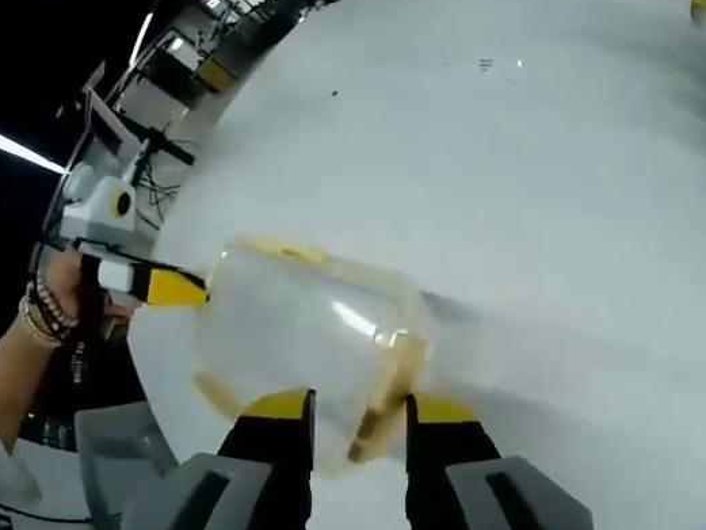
What's the depth of the spot at pixel (300,407) in this frame? Tell me briefly.
=> About 3.6 inches from the camera.
Distance from the spot at pixel (297,416) to the spot at pixel (455,397)? Tell me briefly.
=> Estimated: 4.6 inches.
whether the spot at pixel (216,58) is farther from the viewer than the spot at pixel (323,117)
(Y/N)
=> Y
Am I right that the spot at pixel (455,397) is closer to the camera than the spot at pixel (451,212), or not? (Y/N)
=> Y
Kindly provide the distance between the spot at pixel (588,194) and the spot at pixel (323,117). Tell me briefly.
=> About 12.8 inches apart.
In this image, is the spot at pixel (297,416) over 2 inches away from the camera? (Y/N)
=> Y
Depth estimate for the spot at pixel (588,194), please. Tell me briefly.
=> Approximately 5.7 inches.
